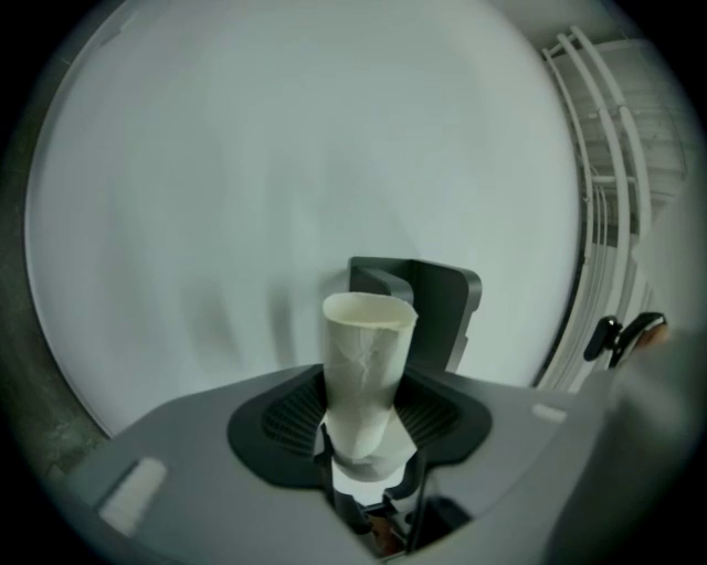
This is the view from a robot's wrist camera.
Prompt: what is distance of the surface at (278, 387) to the camera
A rough figure will do.
Response: About 2 inches.

Prompt: what is distance of the surface at (285, 257) to the camera
A rough figure will do.
Response: About 6 inches.

Prompt: what is distance of the surface at (456, 224) to the camera
A rough figure will do.
Response: About 8 inches.

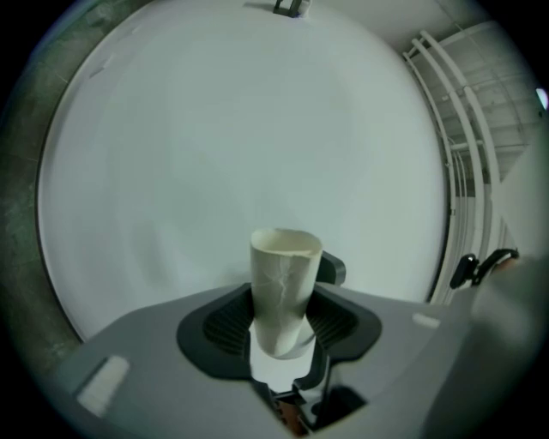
Prompt: what is distance of the surface at (379, 223) to the camera
A rough figure will do.
Response: About 11 inches.

Prompt: what is distance of the surface at (170, 189) to the camera
A rough figure will do.
Response: About 7 inches.

Prompt: what is distance of the surface at (254, 165) to the camera
A rough figure will do.
Response: About 9 inches.

